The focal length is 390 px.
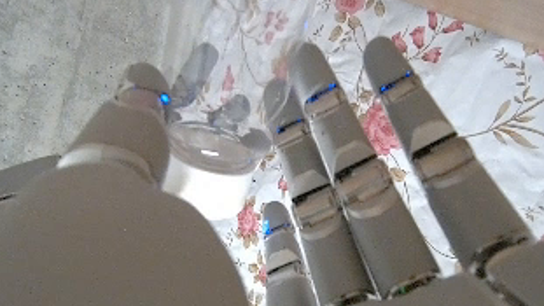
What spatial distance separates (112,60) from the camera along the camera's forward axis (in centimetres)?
85.8

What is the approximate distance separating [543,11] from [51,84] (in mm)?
799

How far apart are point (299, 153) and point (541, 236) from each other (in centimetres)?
43.1

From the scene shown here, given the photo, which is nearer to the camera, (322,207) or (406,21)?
(322,207)

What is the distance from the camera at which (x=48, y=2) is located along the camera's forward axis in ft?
2.424

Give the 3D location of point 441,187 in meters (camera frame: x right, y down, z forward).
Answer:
(0.043, 0.008, 0.097)

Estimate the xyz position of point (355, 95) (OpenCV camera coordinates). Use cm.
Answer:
(12.6, -7.6, 60.1)

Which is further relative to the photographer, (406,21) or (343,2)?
(343,2)

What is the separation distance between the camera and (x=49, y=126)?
32.40 inches

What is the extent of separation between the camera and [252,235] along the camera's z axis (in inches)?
28.35

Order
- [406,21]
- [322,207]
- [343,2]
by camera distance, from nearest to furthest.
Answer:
[322,207]
[406,21]
[343,2]

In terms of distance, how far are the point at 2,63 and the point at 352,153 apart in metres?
0.808

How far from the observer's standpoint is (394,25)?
0.568m

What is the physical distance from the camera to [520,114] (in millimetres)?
456

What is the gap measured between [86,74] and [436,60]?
67.1cm

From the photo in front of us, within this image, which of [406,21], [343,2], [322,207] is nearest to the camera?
[322,207]

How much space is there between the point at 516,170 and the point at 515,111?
0.063 m

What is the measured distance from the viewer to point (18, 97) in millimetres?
762

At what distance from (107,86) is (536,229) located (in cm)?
81.5

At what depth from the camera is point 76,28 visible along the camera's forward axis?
78.5 centimetres

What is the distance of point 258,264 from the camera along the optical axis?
0.709 m

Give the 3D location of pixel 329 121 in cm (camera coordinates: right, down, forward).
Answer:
(1.8, -0.8, 12.1)
